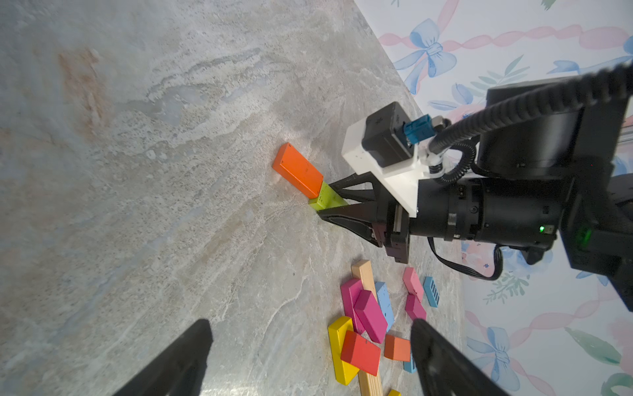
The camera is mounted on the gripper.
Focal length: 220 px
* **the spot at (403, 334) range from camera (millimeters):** 389
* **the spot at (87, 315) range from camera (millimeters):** 129
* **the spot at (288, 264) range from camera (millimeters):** 234
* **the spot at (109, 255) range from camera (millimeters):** 139
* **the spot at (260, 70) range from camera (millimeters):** 241
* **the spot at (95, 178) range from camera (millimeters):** 139
